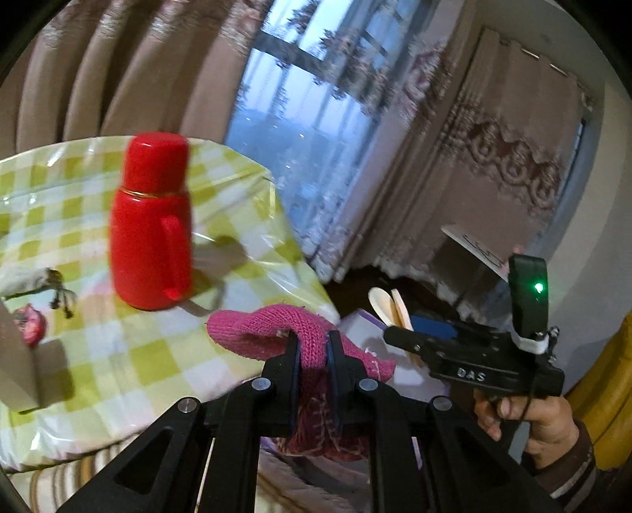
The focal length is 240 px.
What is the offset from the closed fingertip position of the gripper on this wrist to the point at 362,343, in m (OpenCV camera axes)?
(0.105, 0.117, 0.357)

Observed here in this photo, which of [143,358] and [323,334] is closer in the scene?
[323,334]

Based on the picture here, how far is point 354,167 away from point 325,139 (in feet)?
0.94

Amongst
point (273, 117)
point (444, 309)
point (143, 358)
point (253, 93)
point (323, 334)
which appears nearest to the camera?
point (323, 334)

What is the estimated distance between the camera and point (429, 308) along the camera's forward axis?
1957 millimetres

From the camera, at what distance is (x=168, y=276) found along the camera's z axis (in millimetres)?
278

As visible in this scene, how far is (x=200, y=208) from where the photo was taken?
47.0 cm

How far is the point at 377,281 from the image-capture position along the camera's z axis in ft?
6.60

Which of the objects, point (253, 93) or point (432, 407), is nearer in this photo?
point (432, 407)

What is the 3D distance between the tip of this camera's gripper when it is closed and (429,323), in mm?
157

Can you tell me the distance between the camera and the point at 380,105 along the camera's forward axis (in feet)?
3.45

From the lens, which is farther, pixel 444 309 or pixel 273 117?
pixel 444 309

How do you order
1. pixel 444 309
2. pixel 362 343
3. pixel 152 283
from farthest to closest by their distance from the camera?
pixel 444 309 → pixel 362 343 → pixel 152 283

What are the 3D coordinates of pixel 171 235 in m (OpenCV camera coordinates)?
(-0.158, -0.041, 0.240)

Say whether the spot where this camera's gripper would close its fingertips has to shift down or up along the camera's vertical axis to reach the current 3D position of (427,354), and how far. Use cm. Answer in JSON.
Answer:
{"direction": "down", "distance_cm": 2.7}

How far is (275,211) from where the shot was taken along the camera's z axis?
0.49m

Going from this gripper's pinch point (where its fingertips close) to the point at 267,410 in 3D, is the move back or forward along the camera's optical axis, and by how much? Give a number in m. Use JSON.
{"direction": "back", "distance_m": 0.061}

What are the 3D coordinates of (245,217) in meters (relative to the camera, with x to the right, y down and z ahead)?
(-0.137, -0.112, 0.482)

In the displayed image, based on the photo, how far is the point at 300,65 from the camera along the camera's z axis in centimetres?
68.7

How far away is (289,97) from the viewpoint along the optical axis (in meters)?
0.78

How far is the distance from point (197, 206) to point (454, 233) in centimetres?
136.4

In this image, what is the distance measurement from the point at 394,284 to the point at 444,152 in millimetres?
1172

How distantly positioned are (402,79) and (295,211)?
0.94 m

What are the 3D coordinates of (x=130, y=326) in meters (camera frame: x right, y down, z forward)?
(-0.246, 0.075, 0.258)

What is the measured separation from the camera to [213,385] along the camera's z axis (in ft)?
0.83

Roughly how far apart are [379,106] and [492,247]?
1.27m

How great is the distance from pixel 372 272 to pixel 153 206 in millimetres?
1992
